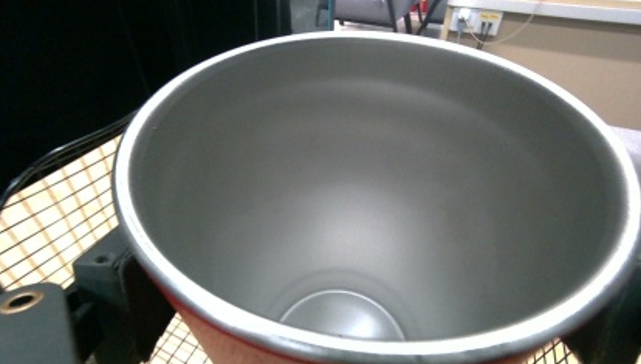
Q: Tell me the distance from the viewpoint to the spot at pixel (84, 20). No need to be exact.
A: 103 centimeters
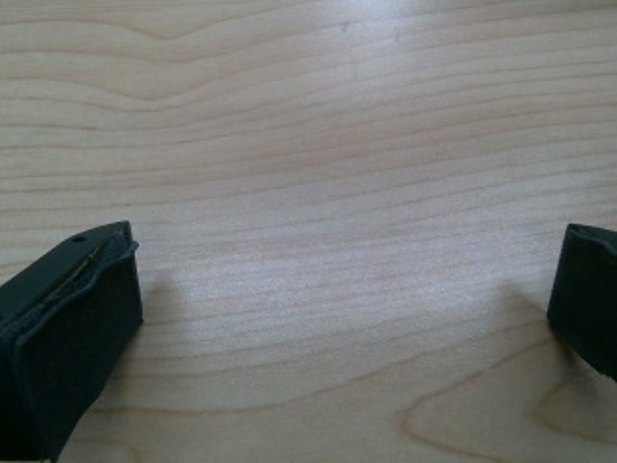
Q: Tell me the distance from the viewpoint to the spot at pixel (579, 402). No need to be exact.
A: 9 centimeters
